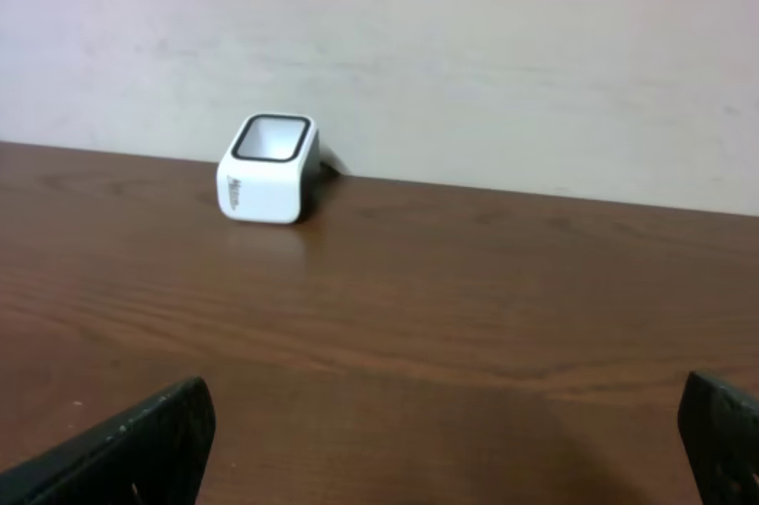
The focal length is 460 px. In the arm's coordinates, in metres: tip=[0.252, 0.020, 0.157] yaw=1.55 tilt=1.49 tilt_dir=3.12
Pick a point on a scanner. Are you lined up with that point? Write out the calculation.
Scanner: at (268, 169)
Spot straight below the gripper: below the image
Offset right in the image ≈ -0.173 m
Offset up in the image ≈ 0.374 m
Image right, in the arm's axes = (cos(yaw), sin(yaw)) = (cos(1.55), sin(1.55)) = (0.021, 1.000)
Image up, in the arm's axes = (-sin(yaw), cos(yaw)) = (-1.000, 0.021)
Move = offset right * image right + offset up * image up = -0.173 * (0.021, 1.000) + 0.374 * (-1.000, 0.021) = (-0.378, -0.165) m
New position = tip + move = (0.252, 0.020) + (-0.378, -0.165) = (-0.126, -0.145) m
Distance to move = sqrt((-0.378)^2 + (-0.165)^2) = 0.412 m
Lined up (within 0.02 m)? 0.412 >= 0.02, so no
